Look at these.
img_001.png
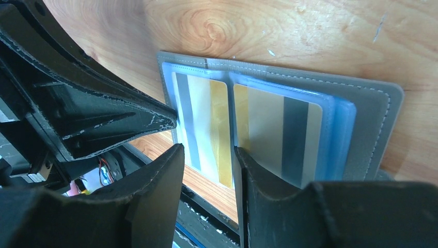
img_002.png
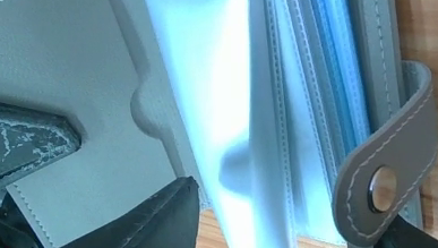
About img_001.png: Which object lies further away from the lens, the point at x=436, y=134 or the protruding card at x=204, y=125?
the protruding card at x=204, y=125
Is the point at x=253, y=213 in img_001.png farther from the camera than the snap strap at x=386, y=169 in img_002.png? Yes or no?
no
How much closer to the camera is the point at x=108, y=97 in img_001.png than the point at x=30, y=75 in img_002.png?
2.3 cm
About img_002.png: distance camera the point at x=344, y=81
approx. 12.4 cm
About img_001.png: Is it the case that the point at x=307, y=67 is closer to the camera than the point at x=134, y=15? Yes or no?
yes
